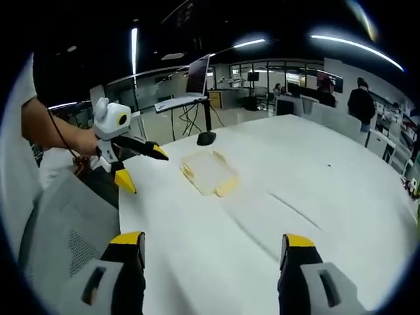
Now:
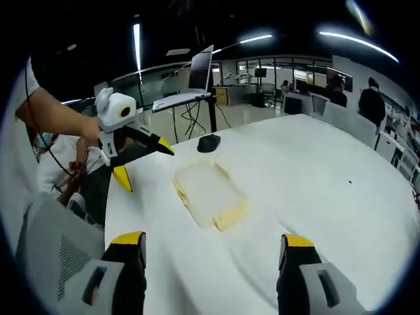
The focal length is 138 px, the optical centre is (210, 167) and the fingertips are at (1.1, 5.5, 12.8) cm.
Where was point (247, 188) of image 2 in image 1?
[240, 168]
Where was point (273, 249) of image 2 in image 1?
[265, 212]
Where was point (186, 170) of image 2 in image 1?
[190, 157]
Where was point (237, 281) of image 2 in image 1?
[236, 232]
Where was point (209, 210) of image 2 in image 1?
[210, 183]
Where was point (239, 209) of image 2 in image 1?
[234, 182]
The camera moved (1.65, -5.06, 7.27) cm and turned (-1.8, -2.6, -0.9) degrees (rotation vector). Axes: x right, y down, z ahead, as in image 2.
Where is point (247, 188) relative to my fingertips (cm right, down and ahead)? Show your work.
In image 1: (240, 168)
Lens distortion: small
Without the rotation = (240, 168) rotated by (1.8, 2.6, 0.9) degrees = (247, 164)
Shift in y = 164 - 188 = -24 px
Pixels from centre = 164 - 167 = -3 px
Depth = (focal length × move down - pixels from centre × move ahead) / shift = (138 × (-5.06) - (-3) × 7.27) / (-24) = (-698.28 - (-21.81)) / (-24) = -676.47 / (-24) = 28.2 cm
Right of the camera = (x - centre x) × depth / focal length = (247 - 210) × 28.2 / 138 = 7.6 cm
Down from the camera = (y - centre y) × depth / focal length = (188 - 167) × 28.2 / 138 = 4.3 cm
Offset = (right, down, depth) - fingertips = (7.6, 4.3, 28.2) - (1.1, 5.5, 12.8) = (6.5, -1.2, 15.4) cm
Is that point where the fingertips would close? no
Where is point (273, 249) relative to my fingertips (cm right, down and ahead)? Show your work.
In image 1: (265, 212)
Lens distortion: too large to triangulate
Depth by eye ≈ 16.9 cm
Right of the camera ≈ 9.6 cm
Down from the camera ≈ 12.6 cm
Offset = (right, down, depth) - fingertips = (9.6, 12.6, 16.9) - (1.1, 5.5, 12.8) = (8.5, 7.1, 4.1) cm
Is that point where the fingertips would close? no
